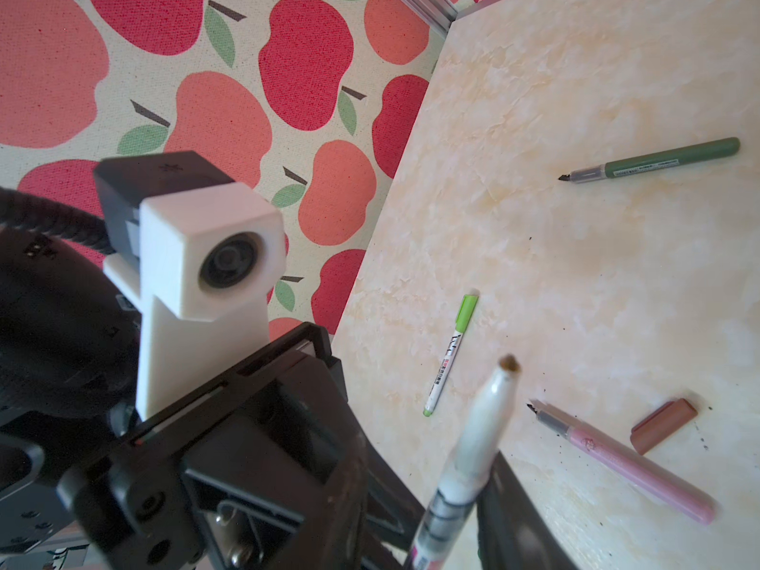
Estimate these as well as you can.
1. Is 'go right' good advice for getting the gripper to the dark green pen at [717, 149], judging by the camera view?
Yes
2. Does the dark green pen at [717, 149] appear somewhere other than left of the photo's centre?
Yes
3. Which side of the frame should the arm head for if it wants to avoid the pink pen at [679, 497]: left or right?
Left
